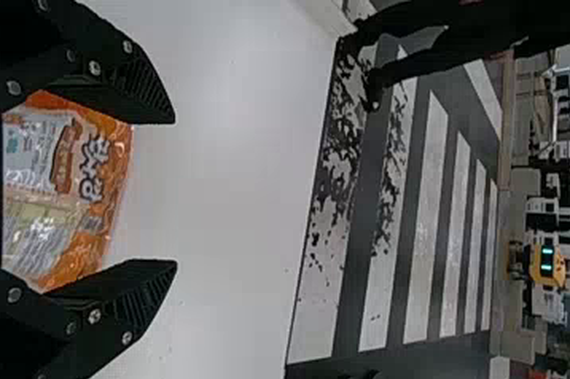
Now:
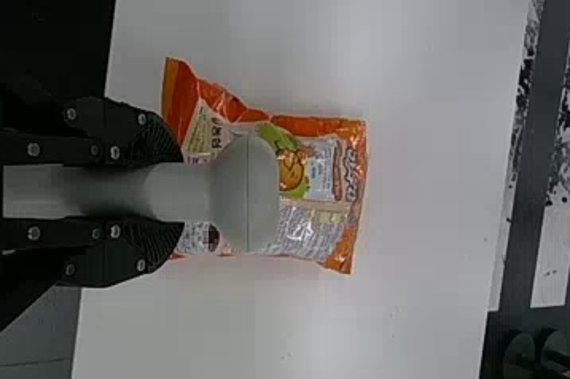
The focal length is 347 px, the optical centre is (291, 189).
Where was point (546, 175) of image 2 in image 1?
[372, 230]
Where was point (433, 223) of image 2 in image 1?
[225, 247]
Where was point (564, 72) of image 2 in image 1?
[385, 145]
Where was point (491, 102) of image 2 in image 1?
[295, 133]
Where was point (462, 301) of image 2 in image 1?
[257, 338]
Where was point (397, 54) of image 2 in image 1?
[191, 58]
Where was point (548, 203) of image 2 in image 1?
[373, 254]
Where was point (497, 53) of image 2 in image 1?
[303, 89]
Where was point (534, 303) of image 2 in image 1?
[361, 347]
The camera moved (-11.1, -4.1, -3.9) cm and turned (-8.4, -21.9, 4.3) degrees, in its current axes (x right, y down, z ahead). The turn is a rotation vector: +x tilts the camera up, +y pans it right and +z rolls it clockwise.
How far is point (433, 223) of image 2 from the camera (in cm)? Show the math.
Match in image 1: (225, 247)
Lens distortion: small
With the camera's turn undone = (225, 247) rotated by (8.4, 21.9, -4.3) degrees = (362, 195)
Parallax in x = 362 − 433 = -71 px
Pixels from centre = 362 − 291 = 71 px
Depth = (focal length × move right − pixels from centre × move ahead) / parallax = (347 × (-11.1) − 71 × (-3.9)) / (-71) = (-3851.7 − (-276.9)) / (-71) = -3574.8 / (-71) = 50.3 cm
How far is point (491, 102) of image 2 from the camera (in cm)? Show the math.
Match in image 1: (295, 133)
Lens distortion: small
With the camera's turn undone = (295, 133) rotated by (8.4, 21.9, -4.3) degrees = (431, 66)
Parallax in x = 431 − 491 = -60 px
Pixels from centre = 431 − 291 = 140 px
Depth = (focal length × move right − pixels from centre × move ahead) / parallax = (347 × (-11.1) − 140 × (-3.9)) / (-60) = (-3851.7 − (-546)) / (-60) = -3305.7 / (-60) = 55.1 cm
